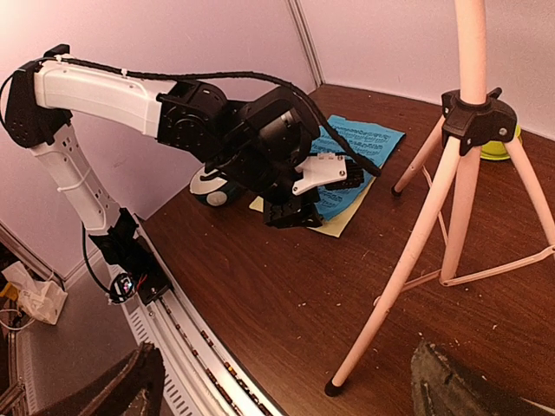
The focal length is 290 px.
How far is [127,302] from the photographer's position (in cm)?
51.2

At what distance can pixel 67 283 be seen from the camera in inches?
24.19

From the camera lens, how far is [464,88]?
157 millimetres

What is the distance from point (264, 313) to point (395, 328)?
0.19m

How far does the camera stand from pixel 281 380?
0.34 m

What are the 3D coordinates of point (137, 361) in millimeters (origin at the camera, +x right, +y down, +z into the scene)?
(-46, 50, 77)

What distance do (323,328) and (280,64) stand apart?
77.1cm

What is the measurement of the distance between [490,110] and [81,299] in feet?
2.59

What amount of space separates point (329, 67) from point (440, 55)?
391mm

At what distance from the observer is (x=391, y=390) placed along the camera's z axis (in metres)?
0.28

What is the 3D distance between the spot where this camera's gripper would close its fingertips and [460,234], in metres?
0.24

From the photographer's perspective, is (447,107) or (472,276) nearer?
(447,107)

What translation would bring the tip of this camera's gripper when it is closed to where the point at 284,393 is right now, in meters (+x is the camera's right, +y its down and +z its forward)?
(0.002, 0.185, 0.232)

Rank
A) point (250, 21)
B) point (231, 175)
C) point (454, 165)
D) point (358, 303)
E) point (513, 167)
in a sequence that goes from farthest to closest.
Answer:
1. point (250, 21)
2. point (513, 167)
3. point (358, 303)
4. point (231, 175)
5. point (454, 165)

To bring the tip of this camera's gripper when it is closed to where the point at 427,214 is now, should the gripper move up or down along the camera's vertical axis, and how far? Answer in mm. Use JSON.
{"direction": "up", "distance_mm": 49}

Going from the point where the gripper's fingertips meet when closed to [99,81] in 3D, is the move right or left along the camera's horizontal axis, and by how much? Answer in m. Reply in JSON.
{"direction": "left", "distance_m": 0.202}

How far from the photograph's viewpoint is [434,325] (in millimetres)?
321

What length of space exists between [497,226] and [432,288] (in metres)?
0.15

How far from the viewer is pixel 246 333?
40.2 centimetres

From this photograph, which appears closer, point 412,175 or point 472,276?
point 472,276

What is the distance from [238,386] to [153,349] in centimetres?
32.4

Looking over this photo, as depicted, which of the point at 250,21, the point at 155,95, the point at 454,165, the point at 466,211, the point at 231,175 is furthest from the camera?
the point at 250,21

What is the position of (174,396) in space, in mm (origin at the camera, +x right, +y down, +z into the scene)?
(-158, 281, 353)

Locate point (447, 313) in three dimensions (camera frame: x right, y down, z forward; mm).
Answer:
(215, 140, 325)

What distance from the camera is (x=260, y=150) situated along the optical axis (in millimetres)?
319

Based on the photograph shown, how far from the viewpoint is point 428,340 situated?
1.019 feet

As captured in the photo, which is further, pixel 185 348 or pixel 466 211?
pixel 185 348
